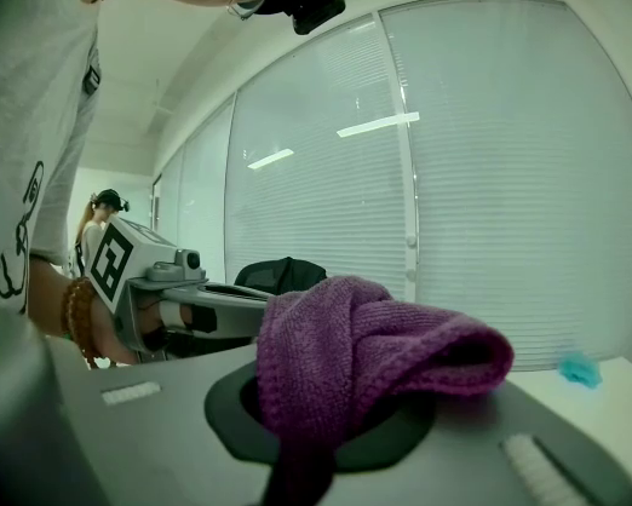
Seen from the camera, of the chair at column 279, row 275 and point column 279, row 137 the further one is point column 279, row 137.
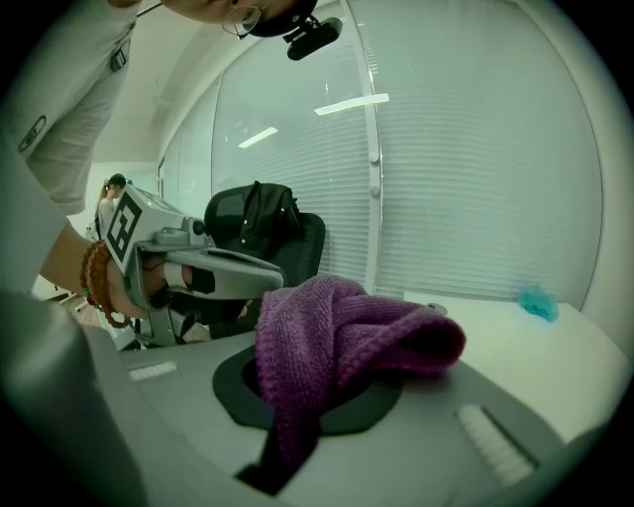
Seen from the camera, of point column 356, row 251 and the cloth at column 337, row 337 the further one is point column 356, row 251.
